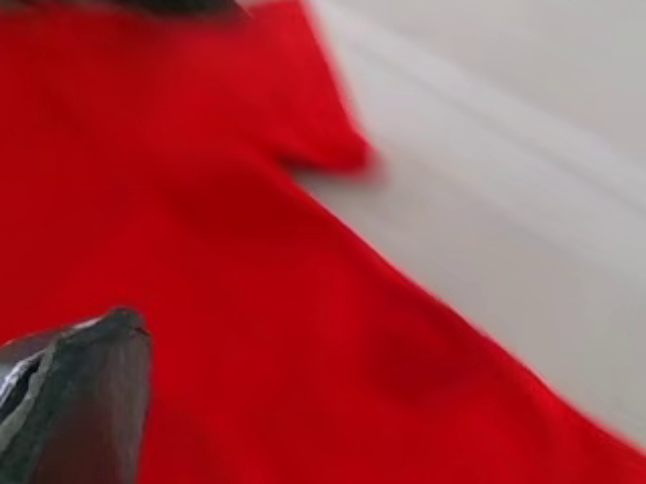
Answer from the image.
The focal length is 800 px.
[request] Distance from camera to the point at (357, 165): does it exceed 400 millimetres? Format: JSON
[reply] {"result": false}
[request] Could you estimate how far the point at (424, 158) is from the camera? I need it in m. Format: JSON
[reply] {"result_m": 0.276}
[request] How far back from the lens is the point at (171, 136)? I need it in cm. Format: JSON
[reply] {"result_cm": 28.3}
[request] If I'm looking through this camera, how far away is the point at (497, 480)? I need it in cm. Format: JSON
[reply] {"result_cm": 20.2}
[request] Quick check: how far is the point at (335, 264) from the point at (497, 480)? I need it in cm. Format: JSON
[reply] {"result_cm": 8.0}
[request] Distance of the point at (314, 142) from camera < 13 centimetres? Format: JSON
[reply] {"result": false}
